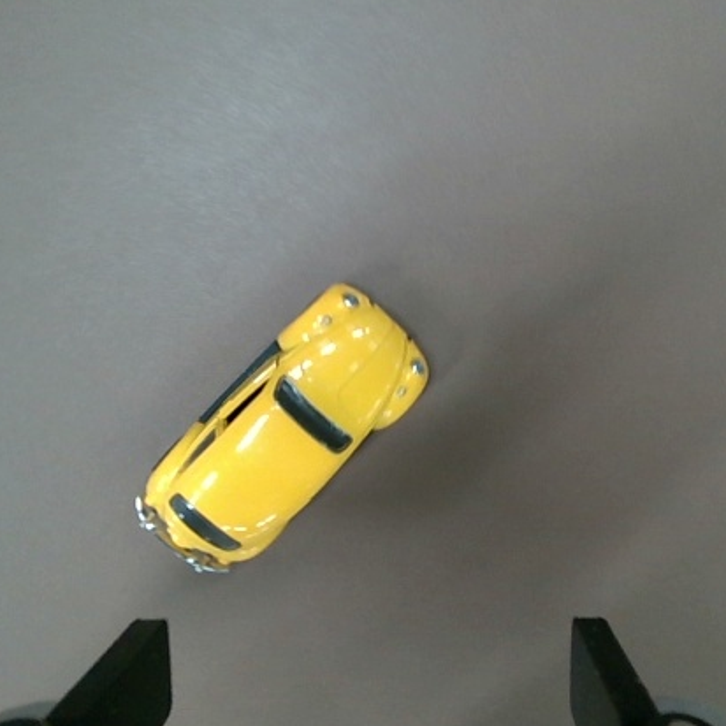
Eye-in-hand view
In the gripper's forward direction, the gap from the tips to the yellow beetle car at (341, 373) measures 5.3 cm.
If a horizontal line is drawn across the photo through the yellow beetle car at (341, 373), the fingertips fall below it.
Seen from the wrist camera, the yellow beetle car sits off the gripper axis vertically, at 5.8 cm up.
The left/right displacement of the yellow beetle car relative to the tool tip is 1.2 cm left.
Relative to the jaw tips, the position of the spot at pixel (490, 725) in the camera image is lower.
